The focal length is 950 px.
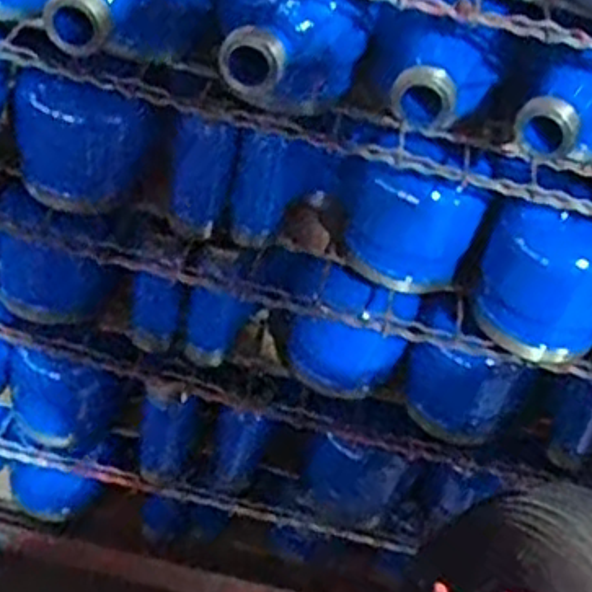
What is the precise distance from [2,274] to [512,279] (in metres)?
0.352

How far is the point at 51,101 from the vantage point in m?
0.567

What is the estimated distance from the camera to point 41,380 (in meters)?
0.713

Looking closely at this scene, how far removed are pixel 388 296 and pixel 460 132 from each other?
11.4 cm

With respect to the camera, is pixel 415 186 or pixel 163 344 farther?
pixel 163 344

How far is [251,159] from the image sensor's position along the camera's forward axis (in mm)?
573

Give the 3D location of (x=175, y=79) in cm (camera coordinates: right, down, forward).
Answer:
(-6.8, -12.2, 53.3)

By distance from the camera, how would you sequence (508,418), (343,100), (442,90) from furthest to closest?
1. (508,418)
2. (343,100)
3. (442,90)

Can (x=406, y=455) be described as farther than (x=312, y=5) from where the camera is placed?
Yes

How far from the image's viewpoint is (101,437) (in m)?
0.725

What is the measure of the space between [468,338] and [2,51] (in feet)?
1.025

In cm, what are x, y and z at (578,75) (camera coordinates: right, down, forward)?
(14.7, -11.4, 47.9)

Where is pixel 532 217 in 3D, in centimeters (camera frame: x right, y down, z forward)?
(13.7, -4.5, 54.1)

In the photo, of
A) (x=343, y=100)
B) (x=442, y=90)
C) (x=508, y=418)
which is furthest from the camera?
(x=508, y=418)

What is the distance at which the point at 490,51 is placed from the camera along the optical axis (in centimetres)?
49.9

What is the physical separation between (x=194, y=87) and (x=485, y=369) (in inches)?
10.25

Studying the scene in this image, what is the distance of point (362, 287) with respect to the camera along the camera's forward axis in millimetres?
609

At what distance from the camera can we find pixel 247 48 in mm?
447

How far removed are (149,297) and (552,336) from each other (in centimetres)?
27.3

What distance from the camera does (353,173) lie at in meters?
0.568

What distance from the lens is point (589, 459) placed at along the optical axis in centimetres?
63.9

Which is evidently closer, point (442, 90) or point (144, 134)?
point (442, 90)

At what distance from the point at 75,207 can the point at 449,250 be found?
9.15 inches
